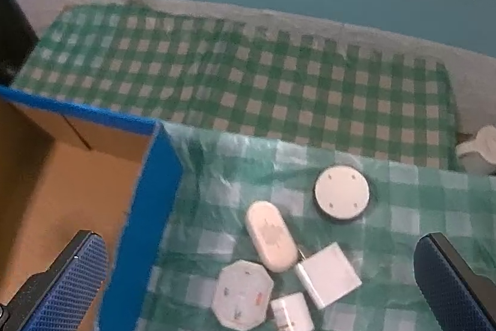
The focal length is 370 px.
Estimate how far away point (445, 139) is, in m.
0.78
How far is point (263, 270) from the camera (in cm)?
33.9
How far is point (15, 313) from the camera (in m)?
0.06
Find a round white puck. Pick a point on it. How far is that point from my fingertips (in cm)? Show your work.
Where the fingertips would meet: pixel (263, 233), depth ≈ 12.9 cm
Round white puck: pixel (340, 186), depth ≈ 37.2 cm
Forward = object depth - fingertip depth = 37.2 - 12.9 = 24.3 cm
Right of the fingertips ≈ 8.1 cm
Down from the fingertips ≈ 2.0 cm
Straight-line distance = √(forward² + right² + down²) = √(24.3² + 8.1² + 2.0²) = 25.7 cm
